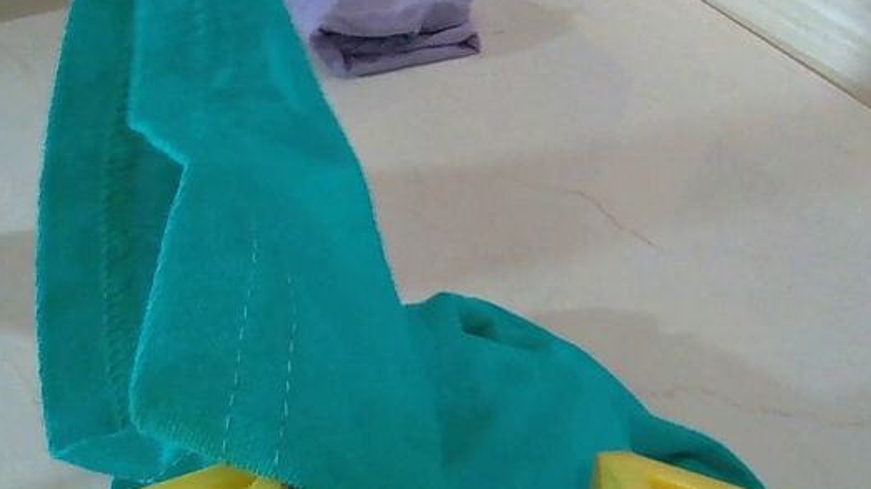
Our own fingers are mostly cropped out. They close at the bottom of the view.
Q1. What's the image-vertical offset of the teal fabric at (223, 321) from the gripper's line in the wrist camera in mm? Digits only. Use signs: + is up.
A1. +29

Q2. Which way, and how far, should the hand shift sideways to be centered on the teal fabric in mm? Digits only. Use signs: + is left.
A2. +28

